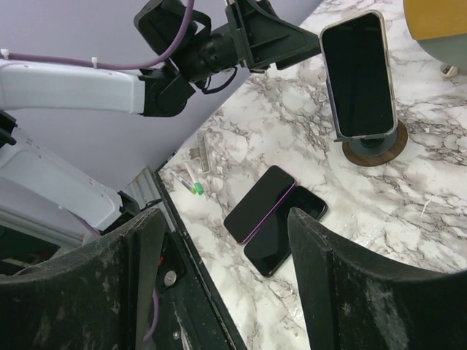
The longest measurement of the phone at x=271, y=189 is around fourteen centimetres.
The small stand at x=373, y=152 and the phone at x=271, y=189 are seventeen centimetres apart.
